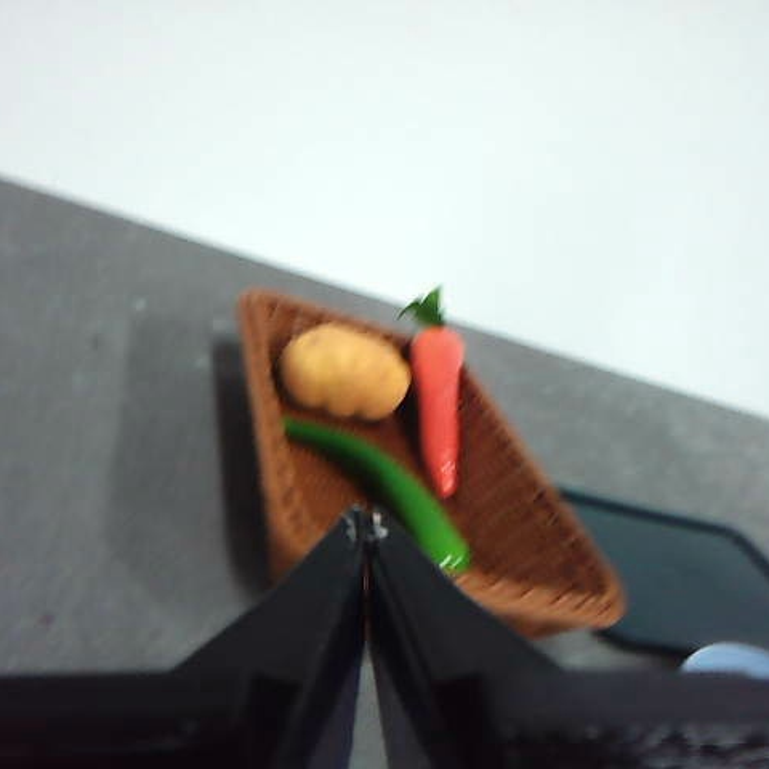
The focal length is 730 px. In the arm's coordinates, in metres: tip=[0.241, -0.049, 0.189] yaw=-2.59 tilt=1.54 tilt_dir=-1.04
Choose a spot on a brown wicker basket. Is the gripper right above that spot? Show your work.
Brown wicker basket: at (540, 575)
Spot straight below the gripper: below the picture
Gap right in the picture ≈ 0.162 m
Gap up in the picture ≈ 0.225 m
Picture right, in the arm's axes = (cos(yaw), sin(yaw)) = (cos(-2.59), sin(-2.59)) = (-0.852, -0.524)
Picture up, in the arm's axes = (-sin(yaw), cos(yaw)) = (0.524, -0.852)
Move = gap right * picture right + gap up * picture up = 0.162 * (-0.852, -0.524) + 0.225 * (0.524, -0.852) = (-0.020, -0.277) m
Target = tip + move = (0.241, -0.049) + (-0.020, -0.277) = (0.221, -0.326) m
Distance to move = sqrt((-0.020)^2 + (-0.277)^2) = 0.278 m
Lined up (within 0.02 m)? 0.278 >= 0.02, so no
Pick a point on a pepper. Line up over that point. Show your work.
Pepper: at (398, 489)
Spot straight below the gripper: below the picture
Gap right in the picture ≈ 0.074 m
Gap up in the picture ≈ 0.255 m
Picture right, in the arm's axes = (cos(yaw), sin(yaw)) = (cos(-2.59), sin(-2.59)) = (-0.852, -0.524)
Picture up, in the arm's axes = (-sin(yaw), cos(yaw)) = (0.524, -0.852)
Move = gap right * picture right + gap up * picture up = 0.074 * (-0.852, -0.524) + 0.255 * (0.524, -0.852) = (0.071, -0.256) m
Target = tip + move = (0.241, -0.049) + (0.071, -0.256) = (0.312, -0.305) m
Distance to move = sqrt(0.071^2 + (-0.256)^2) = 0.266 m
Lined up to begin with (within 0.02 m)? 0.266 >= 0.02, so no
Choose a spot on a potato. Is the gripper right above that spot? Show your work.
Potato: at (338, 369)
Spot straight below the gripper: below the picture
Gap right in the picture ≈ 0.023 m
Gap up in the picture ≈ 0.341 m
Picture right, in the arm's axes = (cos(yaw), sin(yaw)) = (cos(-2.59), sin(-2.59)) = (-0.852, -0.524)
Picture up, in the arm's axes = (-sin(yaw), cos(yaw)) = (0.524, -0.852)
Move = gap right * picture right + gap up * picture up = 0.023 * (-0.852, -0.524) + 0.341 * (0.524, -0.852) = (0.159, -0.303) m
Target = tip + move = (0.241, -0.049) + (0.159, -0.303) = (0.400, -0.352) m
Distance to move = sqrt(0.159^2 + (-0.303)^2) = 0.342 m
Lined up (within 0.02 m)? 0.342 >= 0.02, so no
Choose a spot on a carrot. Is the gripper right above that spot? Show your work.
Carrot: at (438, 348)
Spot straight below the gripper: below the picture
Gap right in the picture ≈ 0.093 m
Gap up in the picture ≈ 0.401 m
Picture right, in the arm's axes = (cos(yaw), sin(yaw)) = (cos(-2.59), sin(-2.59)) = (-0.852, -0.524)
Picture up, in the arm's axes = (-sin(yaw), cos(yaw)) = (0.524, -0.852)
Move = gap right * picture right + gap up * picture up = 0.093 * (-0.852, -0.524) + 0.401 * (0.524, -0.852) = (0.131, -0.390) m
Target = tip + move = (0.241, -0.049) + (0.131, -0.390) = (0.372, -0.439) m
Distance to move = sqrt(0.131^2 + (-0.390)^2) = 0.411 m
Lined up (within 0.02 m)? 0.411 >= 0.02, so no
